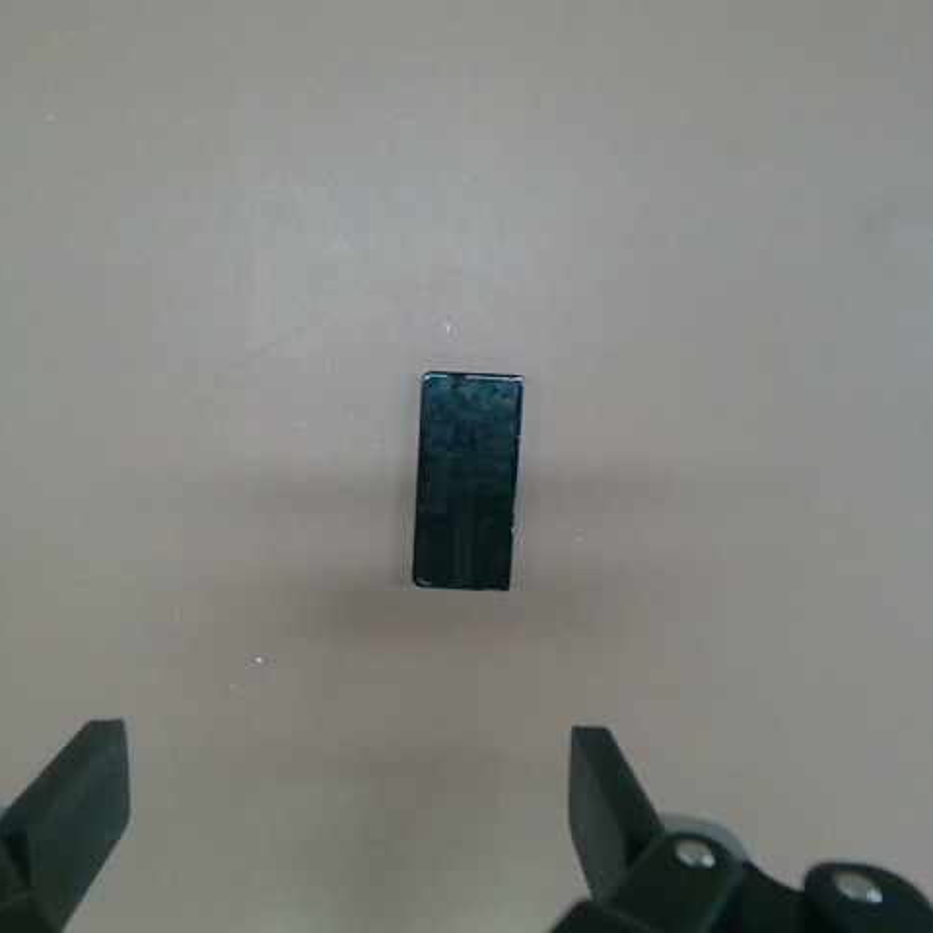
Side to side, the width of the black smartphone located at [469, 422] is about 7 cm.
